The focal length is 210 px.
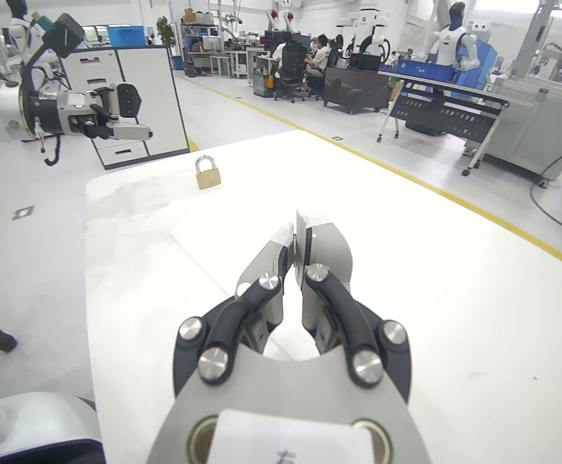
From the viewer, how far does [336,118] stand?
127.76 inches

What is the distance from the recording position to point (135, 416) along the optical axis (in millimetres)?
162

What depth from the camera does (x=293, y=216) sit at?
14.28 inches

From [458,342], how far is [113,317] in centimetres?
38.6

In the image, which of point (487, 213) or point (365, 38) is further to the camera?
point (365, 38)

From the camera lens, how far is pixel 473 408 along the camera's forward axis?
0.546 ft

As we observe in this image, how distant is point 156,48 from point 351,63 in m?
2.833

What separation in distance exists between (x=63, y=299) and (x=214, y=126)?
2.420 metres

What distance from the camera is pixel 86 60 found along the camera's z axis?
1.357 meters

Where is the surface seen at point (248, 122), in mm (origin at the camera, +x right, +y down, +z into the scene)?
(-499, -1371, 2908)

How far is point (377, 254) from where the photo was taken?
0.994 feet

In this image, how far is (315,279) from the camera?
0.086m

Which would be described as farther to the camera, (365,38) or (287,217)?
(365,38)

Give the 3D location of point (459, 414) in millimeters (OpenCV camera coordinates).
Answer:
(155, 173, 164)

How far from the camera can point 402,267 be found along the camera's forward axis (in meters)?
0.286

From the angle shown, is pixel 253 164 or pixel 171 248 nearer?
pixel 171 248

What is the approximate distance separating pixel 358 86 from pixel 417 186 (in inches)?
135.16

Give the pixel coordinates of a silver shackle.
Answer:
[213, 163]
